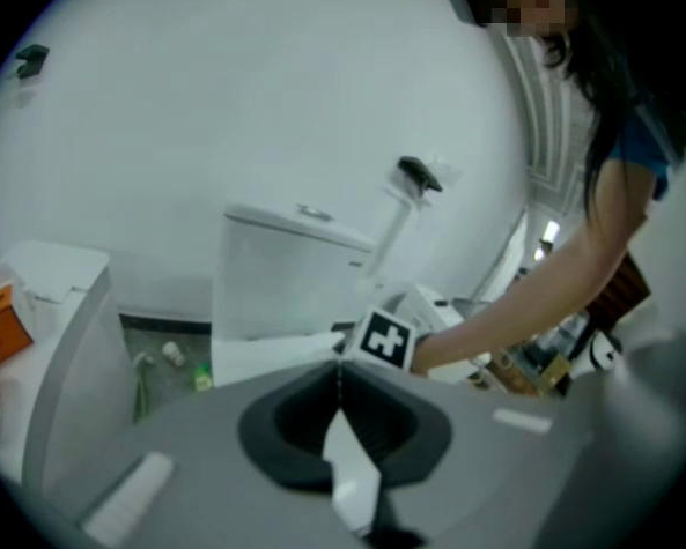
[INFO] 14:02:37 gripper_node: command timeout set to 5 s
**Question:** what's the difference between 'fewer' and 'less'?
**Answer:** 'Fewer' traditionally goes with things you can count, and 'less' with things you can't.

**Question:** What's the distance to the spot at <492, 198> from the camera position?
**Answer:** 1314 mm

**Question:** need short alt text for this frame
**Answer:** Wide-angle gripper view of a toilet with a person's arm reaching in beside a black-and-white marker.

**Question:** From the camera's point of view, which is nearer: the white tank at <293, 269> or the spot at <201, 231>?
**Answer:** the white tank at <293, 269>

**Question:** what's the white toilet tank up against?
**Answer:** the pale wall

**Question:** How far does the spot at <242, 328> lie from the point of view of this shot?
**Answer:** 374 mm

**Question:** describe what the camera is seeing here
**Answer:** A fisheye wrist view of a white toilet against a pale wall, with a dark gripper at the bottom and a person with long dark hair reaching in from the right.

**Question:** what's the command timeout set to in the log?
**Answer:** The command timeout is set to 5 s.

